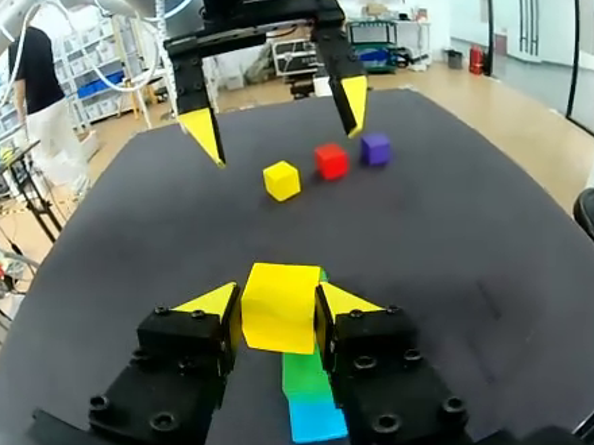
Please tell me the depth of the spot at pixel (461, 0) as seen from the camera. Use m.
Somewhere near 2.983 meters.

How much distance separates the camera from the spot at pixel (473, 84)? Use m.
The camera is 2.915 meters from the spot at pixel (473, 84).

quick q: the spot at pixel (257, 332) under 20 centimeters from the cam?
Yes

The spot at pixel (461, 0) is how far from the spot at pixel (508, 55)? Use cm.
Roughly 131.0 centimeters.

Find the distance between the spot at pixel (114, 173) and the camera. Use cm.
Its depth is about 44.1 centimeters.

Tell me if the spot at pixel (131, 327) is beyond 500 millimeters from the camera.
No

